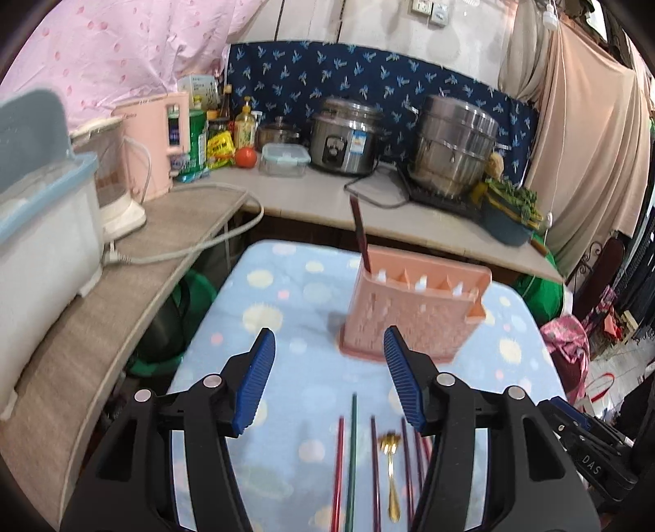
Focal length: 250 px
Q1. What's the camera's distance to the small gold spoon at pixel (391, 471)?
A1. roughly 0.212 metres

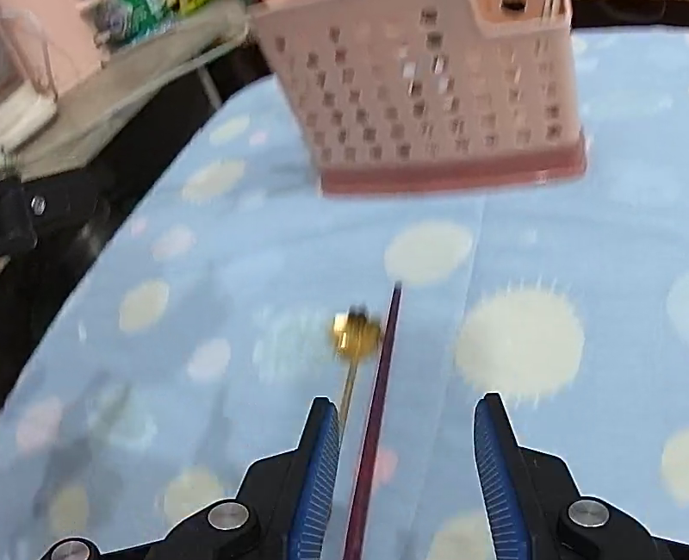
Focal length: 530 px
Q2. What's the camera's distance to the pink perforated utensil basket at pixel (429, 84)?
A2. roughly 0.288 metres

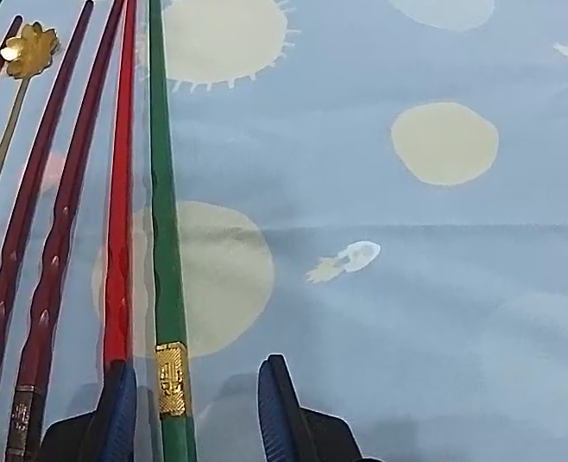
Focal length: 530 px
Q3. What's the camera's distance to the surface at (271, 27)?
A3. roughly 0.203 metres

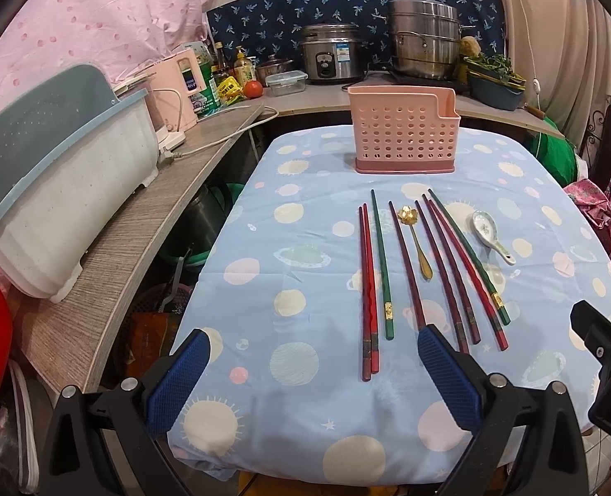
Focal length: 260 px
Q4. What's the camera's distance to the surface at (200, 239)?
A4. roughly 0.614 metres

